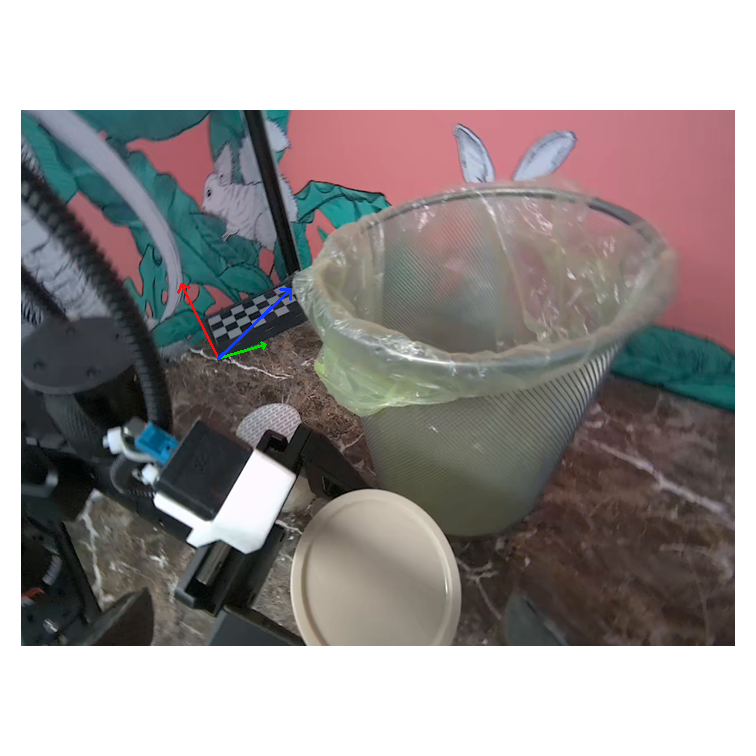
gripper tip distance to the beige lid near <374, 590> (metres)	0.08
